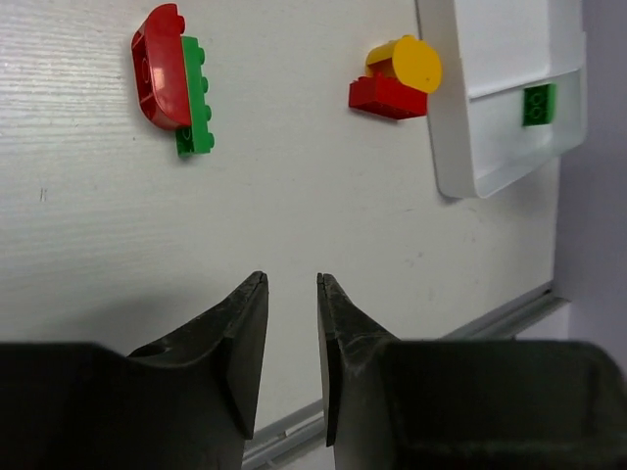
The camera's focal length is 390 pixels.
**Checking alignment with the white tray at pixel (500,48): does the arm go left or right?**
Right.

**Gripper aimed at the green brick at pixel (194,139), within 30 mm?**
No.

**Along the gripper's pointing direction, how far is the fingertip plane from the white tray at pixel (500,48)?**
About 367 mm.

**How far ahead of the fingertips is the green brick at pixel (194,139), measured along the gripper's pointing direction?**
About 101 mm.

